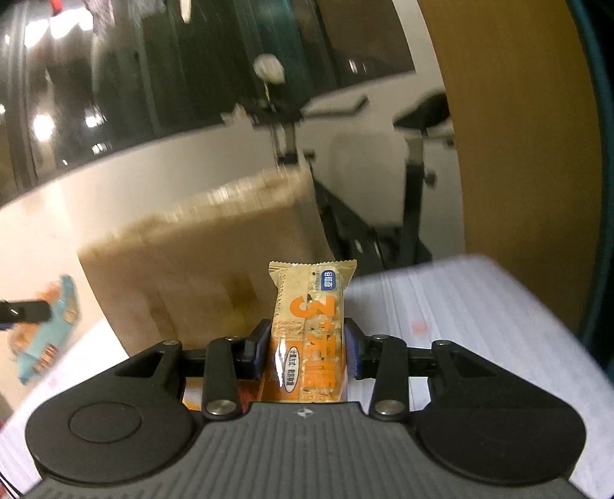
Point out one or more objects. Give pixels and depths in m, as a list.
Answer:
- slim cereal bar (311, 334): 0.118 m

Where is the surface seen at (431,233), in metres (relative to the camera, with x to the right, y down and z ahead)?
(0.564, -0.100, 1.198)

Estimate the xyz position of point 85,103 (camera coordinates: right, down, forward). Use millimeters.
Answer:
(-1111, -770, 967)

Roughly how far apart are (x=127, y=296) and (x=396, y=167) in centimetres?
117.8

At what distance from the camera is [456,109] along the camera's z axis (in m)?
0.450

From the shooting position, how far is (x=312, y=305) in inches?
5.04

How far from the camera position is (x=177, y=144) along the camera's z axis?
1217 millimetres

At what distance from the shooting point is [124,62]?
1054 millimetres

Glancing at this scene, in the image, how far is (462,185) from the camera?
51.7cm

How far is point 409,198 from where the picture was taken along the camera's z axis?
937mm

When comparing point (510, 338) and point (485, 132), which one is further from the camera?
point (485, 132)

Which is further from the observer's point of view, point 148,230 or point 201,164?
point 201,164

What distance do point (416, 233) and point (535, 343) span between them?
77.8 cm

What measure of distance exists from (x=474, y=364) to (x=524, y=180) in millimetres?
518

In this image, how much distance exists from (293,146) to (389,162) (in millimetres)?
435

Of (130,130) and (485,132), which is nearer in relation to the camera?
(485,132)

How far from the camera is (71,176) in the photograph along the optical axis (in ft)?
2.877

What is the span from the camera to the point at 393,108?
1075 millimetres
